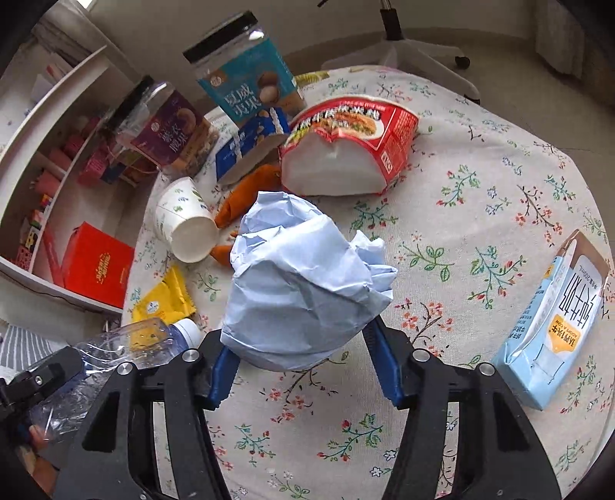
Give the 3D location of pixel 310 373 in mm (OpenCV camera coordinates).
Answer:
(2, 90, 158)

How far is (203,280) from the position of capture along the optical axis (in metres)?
0.229

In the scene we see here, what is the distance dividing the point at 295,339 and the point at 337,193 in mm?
144

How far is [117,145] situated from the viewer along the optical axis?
0.732 metres

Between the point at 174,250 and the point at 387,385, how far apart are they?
0.210 meters

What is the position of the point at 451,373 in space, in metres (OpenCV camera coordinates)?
(0.051, 0.044, 0.065)

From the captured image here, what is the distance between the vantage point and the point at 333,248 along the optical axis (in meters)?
0.080

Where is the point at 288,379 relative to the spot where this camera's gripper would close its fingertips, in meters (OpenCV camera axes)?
(-0.015, 0.060, 0.033)

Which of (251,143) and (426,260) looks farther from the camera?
(251,143)

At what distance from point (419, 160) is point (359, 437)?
232 mm

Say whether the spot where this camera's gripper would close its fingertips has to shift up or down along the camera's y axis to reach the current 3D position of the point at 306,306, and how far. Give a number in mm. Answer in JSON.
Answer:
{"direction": "up", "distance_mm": 19}

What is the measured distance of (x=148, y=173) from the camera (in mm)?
998

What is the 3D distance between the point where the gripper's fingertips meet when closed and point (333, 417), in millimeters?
85

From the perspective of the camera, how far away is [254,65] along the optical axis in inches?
7.49

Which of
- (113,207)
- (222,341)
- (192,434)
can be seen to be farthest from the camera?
(113,207)

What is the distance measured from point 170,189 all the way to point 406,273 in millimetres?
256

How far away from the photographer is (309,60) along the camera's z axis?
849 mm

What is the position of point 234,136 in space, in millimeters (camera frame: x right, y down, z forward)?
(-91, -143, 260)

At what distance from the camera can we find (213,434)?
160mm

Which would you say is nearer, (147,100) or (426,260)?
(426,260)

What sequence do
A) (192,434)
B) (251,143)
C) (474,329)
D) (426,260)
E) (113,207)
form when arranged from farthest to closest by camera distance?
1. (113,207)
2. (251,143)
3. (426,260)
4. (474,329)
5. (192,434)

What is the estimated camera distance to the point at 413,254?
162mm

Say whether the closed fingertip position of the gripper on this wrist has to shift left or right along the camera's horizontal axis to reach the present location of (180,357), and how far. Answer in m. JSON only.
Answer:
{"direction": "left", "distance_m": 0.047}

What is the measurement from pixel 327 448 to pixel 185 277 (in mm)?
223

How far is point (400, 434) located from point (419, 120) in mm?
272

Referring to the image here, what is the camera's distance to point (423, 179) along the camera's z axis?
18.1cm

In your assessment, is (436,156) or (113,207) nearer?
(436,156)
